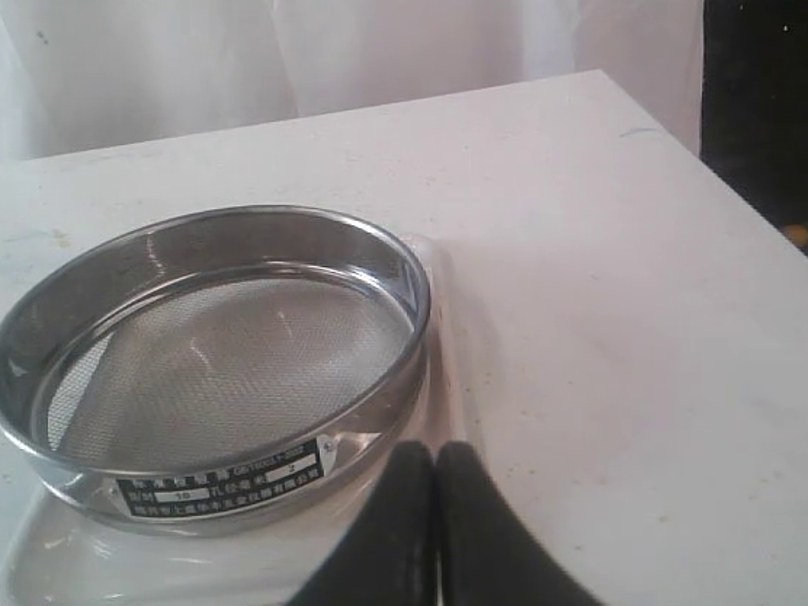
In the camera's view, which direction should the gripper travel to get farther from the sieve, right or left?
right
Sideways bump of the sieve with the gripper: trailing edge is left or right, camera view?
right
